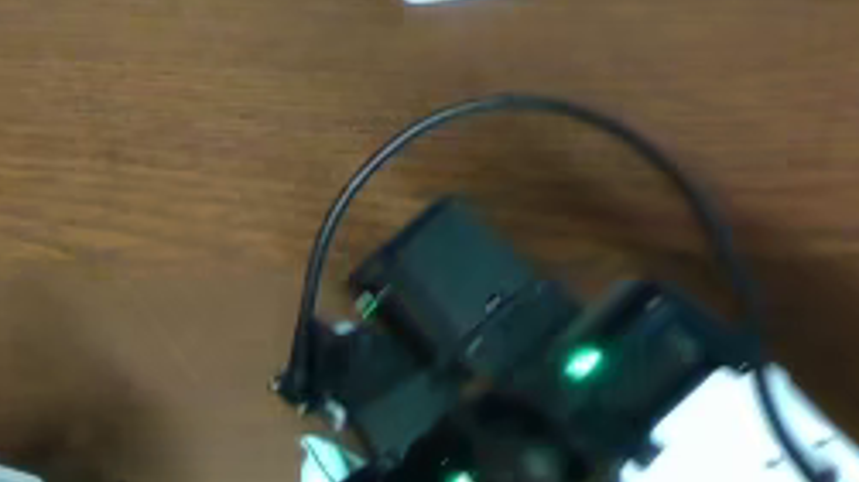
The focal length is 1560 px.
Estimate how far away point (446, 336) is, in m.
0.616
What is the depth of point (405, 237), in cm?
59.8
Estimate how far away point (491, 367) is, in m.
0.592
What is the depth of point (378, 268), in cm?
62.0
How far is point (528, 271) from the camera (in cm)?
60.1
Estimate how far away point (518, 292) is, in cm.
59.9
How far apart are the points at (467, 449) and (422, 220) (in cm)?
10.7
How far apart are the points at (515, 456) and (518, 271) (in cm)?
8.4
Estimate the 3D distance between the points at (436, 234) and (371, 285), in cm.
4.2
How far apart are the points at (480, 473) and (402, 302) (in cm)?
7.9
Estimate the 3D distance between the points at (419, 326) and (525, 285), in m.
0.048
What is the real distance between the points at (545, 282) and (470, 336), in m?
0.036
